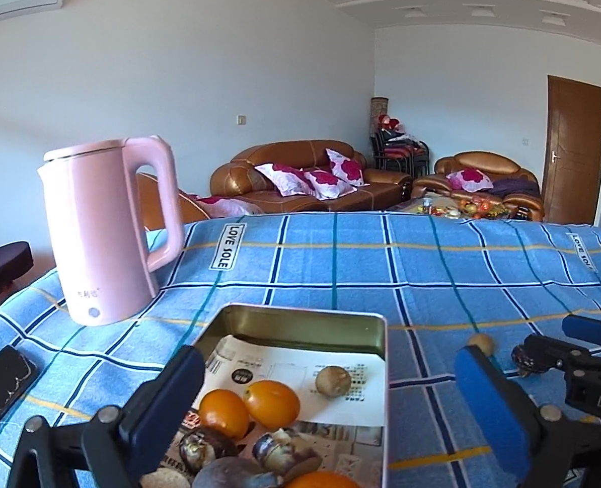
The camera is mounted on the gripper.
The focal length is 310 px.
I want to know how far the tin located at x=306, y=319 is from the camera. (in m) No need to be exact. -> Approximately 0.27 m.
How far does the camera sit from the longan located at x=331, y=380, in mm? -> The camera is 219 mm from the longan located at x=331, y=380.
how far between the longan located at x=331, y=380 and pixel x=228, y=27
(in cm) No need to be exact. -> My estimate is 301 cm.
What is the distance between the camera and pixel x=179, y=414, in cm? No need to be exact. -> Roughly 8 cm.
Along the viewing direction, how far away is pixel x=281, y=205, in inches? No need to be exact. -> I'd estimate 82 in.
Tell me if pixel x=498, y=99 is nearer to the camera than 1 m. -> nope
